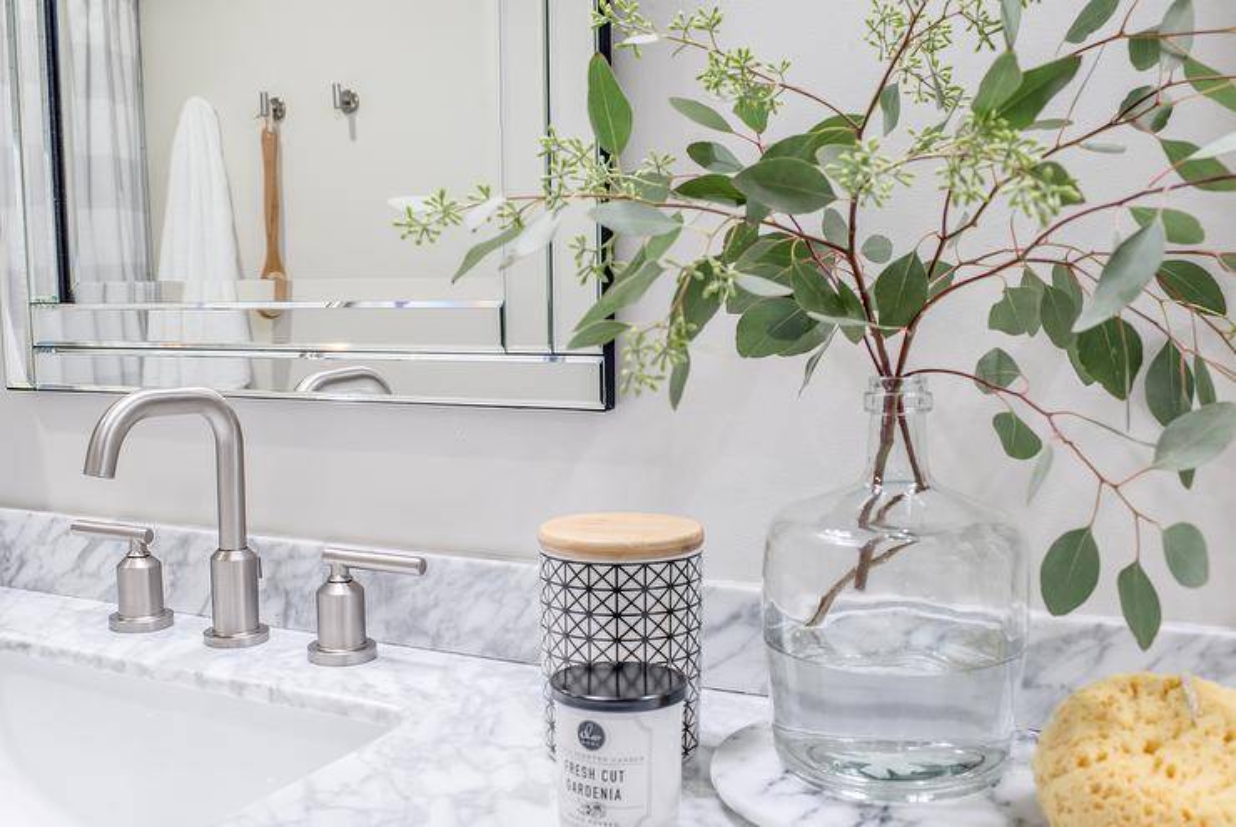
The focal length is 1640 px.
the brushed nickel faucet located at (229, 498)-the wooden candle lid located at (620, 537) closer to camera = wooden candle lid
the glass vase located at (894, 624)-the faucet handle located at (351, 603) closer to camera = glass vase
the spot at pixel (196, 152)-the spot at pixel (752, 371) closer to camera = spot at pixel (752, 371)
the geometric patterned candle jar located at (622, 600)-the spot at pixel (572, 76) closer to camera = geometric patterned candle jar located at (622, 600)
the spot at pixel (670, 587) z distance from camera (metres) = 1.13
